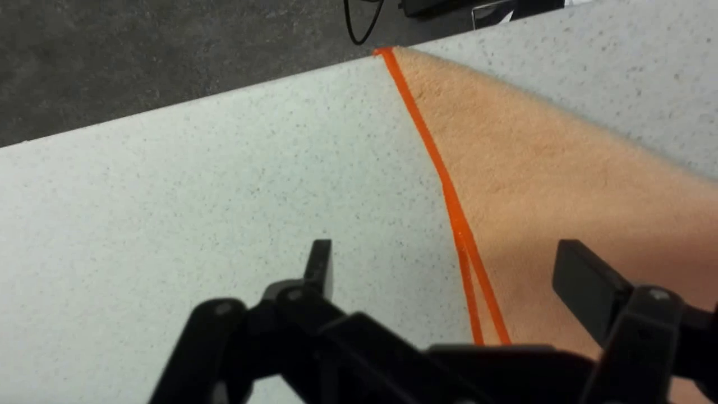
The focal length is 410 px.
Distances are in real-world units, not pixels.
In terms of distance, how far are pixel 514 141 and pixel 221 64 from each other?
1277mm

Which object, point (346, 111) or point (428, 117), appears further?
point (346, 111)

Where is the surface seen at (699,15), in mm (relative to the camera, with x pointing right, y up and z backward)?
(166, 91, -201)

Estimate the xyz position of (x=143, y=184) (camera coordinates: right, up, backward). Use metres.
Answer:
(-0.175, 0.015, -0.332)

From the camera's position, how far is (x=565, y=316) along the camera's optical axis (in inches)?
9.91

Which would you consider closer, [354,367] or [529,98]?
[354,367]

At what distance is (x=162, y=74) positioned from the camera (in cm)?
140.5

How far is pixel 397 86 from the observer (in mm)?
249

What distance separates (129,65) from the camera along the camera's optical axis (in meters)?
1.449

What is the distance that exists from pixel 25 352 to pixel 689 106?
58.7 centimetres

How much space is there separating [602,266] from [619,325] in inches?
1.70

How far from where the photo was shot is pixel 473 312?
26.8 cm

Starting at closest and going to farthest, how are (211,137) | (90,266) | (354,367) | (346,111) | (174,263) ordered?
(354,367) < (346,111) < (211,137) < (174,263) < (90,266)

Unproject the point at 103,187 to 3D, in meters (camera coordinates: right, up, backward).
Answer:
(-0.216, 0.013, -0.346)

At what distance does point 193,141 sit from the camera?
0.309 m

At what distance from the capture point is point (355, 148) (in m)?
0.270

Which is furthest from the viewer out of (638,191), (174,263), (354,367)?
(174,263)

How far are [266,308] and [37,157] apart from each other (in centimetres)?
36.4

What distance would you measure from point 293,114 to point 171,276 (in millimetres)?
176

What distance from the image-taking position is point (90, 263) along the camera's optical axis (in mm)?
368

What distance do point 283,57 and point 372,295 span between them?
1.110m

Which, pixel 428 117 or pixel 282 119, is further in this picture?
pixel 282 119

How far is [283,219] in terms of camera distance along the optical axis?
0.978ft
